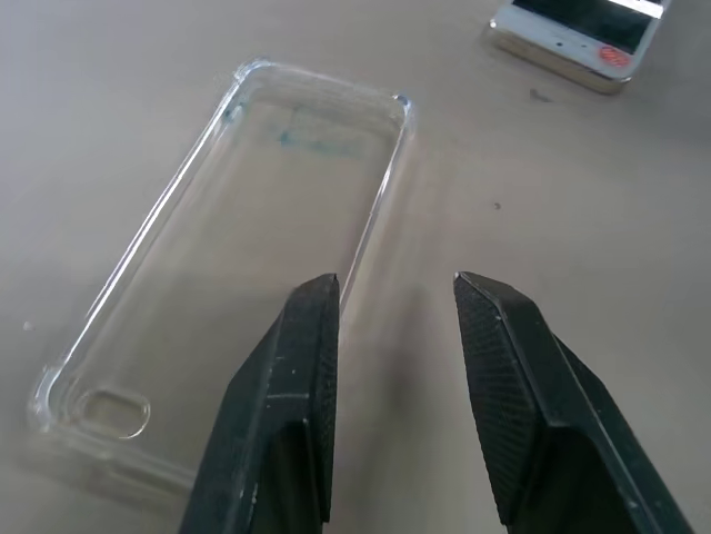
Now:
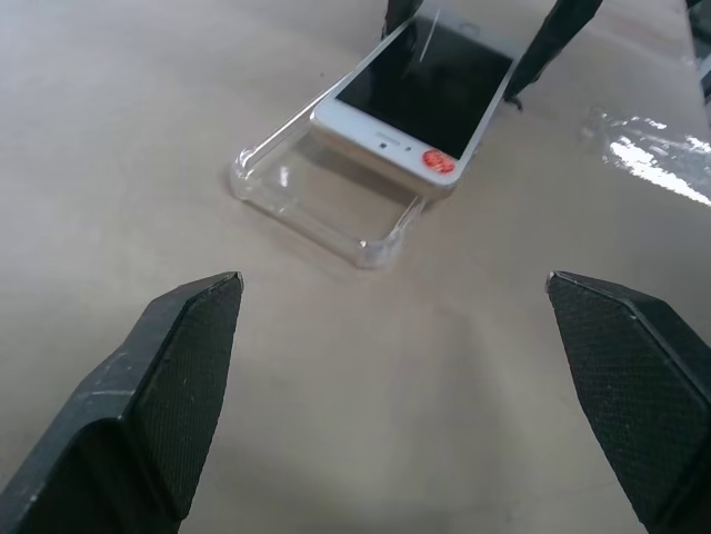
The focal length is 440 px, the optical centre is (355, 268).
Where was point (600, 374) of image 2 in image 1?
on the gripper
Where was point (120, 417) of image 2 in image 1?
on the gripper
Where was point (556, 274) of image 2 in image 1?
on the gripper
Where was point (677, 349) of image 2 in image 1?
on the gripper
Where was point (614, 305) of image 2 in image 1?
on the gripper
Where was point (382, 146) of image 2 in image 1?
moved
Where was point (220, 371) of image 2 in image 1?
on the gripper
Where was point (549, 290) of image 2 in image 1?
on the gripper
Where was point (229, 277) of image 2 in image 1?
on the gripper
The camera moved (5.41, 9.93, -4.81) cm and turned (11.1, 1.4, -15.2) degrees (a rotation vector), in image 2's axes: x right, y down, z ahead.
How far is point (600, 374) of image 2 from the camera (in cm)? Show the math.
Same point in image 1: it moves with the camera, so can't triangulate
Depth by eye ≈ 8.0 cm
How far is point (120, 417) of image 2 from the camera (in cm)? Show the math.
Same point in image 1: it moves with the camera, so can't triangulate
Depth by eye ≈ 5.3 cm
